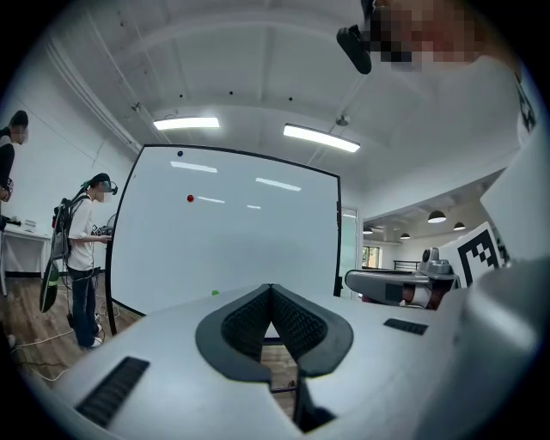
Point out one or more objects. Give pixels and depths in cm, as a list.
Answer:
- red magnet [190, 199]: 51.7 cm
- dark magnet [180, 155]: 54.1 cm

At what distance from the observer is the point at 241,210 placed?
0.559m

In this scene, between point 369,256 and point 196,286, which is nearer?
point 196,286

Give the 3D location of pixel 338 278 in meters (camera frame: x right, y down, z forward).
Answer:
(0.332, 0.314, 0.601)

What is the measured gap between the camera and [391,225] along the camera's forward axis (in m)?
3.125

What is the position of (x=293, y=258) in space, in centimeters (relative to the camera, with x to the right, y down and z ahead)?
(8.7, 18.0, 57.1)

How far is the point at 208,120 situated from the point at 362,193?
154.64 inches

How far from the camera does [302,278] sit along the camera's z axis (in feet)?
1.844

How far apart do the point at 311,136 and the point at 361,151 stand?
1583mm

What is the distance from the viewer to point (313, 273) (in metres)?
0.577

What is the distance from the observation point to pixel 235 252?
52.1 centimetres

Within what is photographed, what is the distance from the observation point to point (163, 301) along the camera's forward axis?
0.407 meters

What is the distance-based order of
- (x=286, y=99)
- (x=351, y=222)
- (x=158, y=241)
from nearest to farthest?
(x=158, y=241), (x=286, y=99), (x=351, y=222)

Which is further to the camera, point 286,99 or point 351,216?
point 351,216

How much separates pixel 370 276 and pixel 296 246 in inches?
18.65

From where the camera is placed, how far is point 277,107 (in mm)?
1951

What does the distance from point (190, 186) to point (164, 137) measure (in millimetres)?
2953

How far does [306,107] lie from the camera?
1.901 meters
